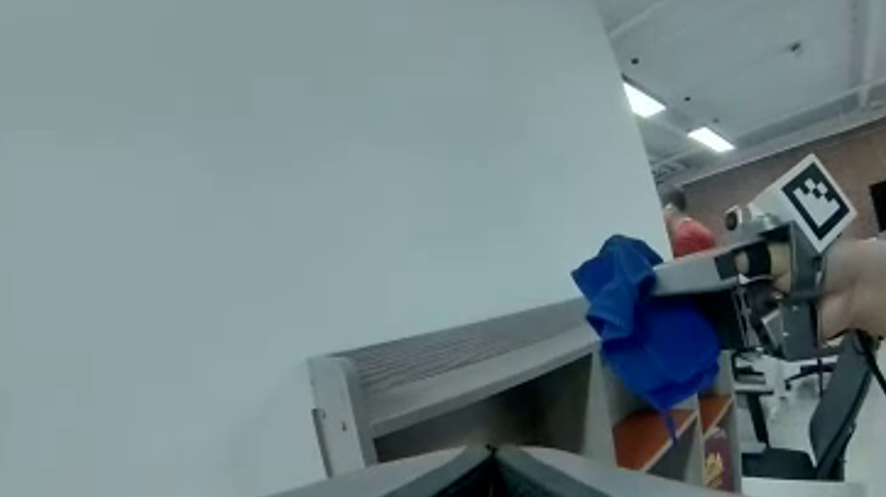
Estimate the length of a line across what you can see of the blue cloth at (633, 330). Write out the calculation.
Actual span ≈ 7.2 cm
Edge pixels: (603, 353), (672, 302)
Span in the image = √((672 − 603)² + (353 − 302)²) = 86 px
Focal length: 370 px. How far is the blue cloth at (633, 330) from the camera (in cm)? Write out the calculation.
Depth = focal length × actual span / span in the image = 370 × 7.2 / 86 = 31.0 cm
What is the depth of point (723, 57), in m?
2.483
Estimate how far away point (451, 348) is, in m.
0.468
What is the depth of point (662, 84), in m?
2.873
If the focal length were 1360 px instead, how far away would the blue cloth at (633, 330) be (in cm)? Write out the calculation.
Depth = focal length × actual span / span in the image = 1360 × 7.2 / 86 = 113.9 cm
